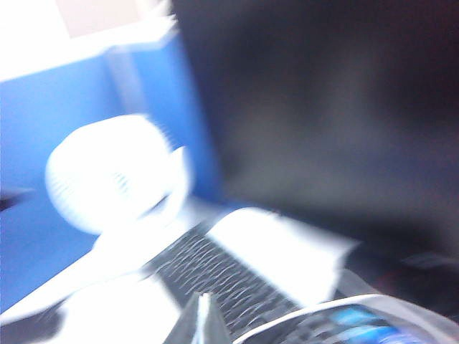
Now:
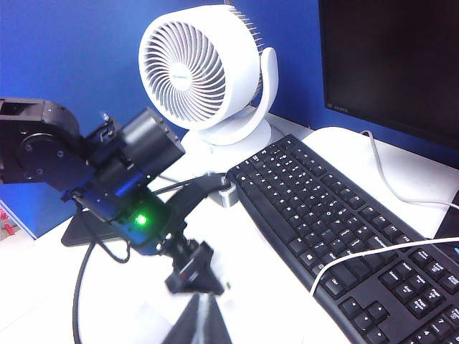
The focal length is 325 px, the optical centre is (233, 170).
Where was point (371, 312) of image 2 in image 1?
out of view
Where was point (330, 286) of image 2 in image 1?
out of view
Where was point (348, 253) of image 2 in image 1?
[248, 332]
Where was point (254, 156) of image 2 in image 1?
[171, 246]
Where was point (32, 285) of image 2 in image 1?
out of view
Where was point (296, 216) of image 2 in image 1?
hidden
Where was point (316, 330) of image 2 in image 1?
out of view
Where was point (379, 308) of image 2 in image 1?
out of view
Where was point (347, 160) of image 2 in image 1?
[250, 244]
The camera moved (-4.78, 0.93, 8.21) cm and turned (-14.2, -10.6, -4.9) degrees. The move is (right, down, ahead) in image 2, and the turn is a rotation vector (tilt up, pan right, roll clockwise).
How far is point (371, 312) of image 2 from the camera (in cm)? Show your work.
Match in image 1: out of view, so can't triangulate
Estimated depth ≈ 34.8 cm
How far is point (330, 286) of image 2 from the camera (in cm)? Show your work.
Match in image 1: out of view, so can't triangulate
Estimated depth ≈ 38.2 cm
